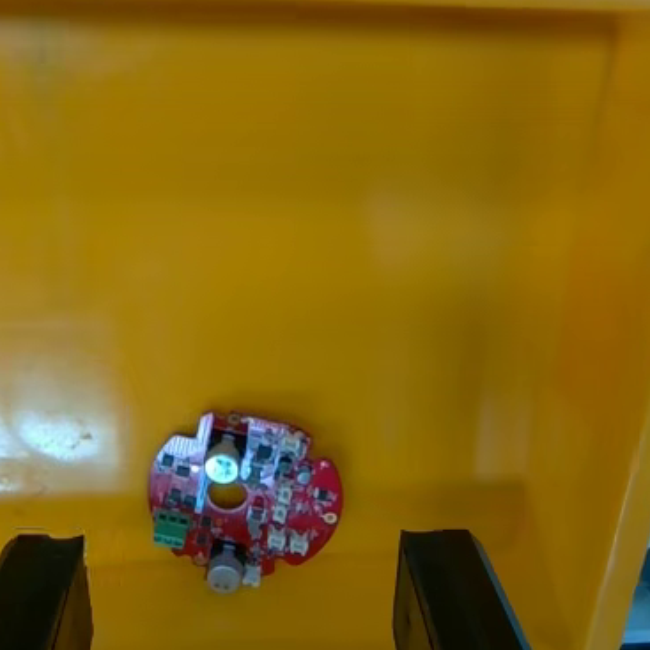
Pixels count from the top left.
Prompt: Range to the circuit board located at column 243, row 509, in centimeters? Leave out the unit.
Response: 32.7

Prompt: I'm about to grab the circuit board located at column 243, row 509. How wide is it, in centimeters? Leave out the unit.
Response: 8.3

